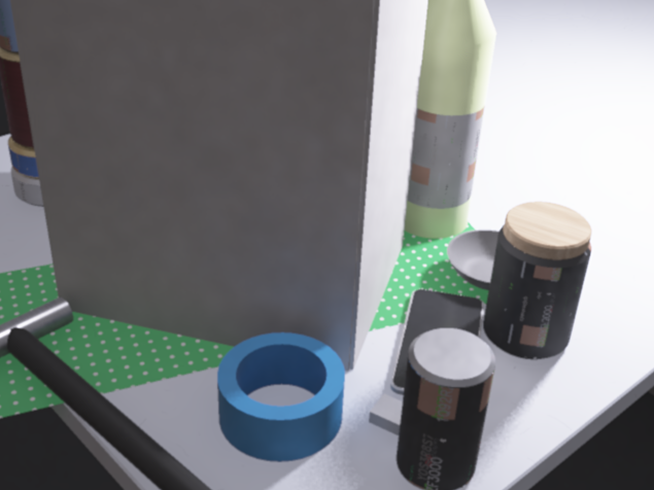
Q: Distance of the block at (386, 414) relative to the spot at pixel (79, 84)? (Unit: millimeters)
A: 375 millimeters
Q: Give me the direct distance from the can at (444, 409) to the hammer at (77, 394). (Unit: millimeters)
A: 311 millimeters
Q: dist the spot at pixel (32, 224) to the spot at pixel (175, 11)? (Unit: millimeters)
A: 421 millimeters
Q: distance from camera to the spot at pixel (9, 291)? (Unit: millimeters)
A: 910 millimeters
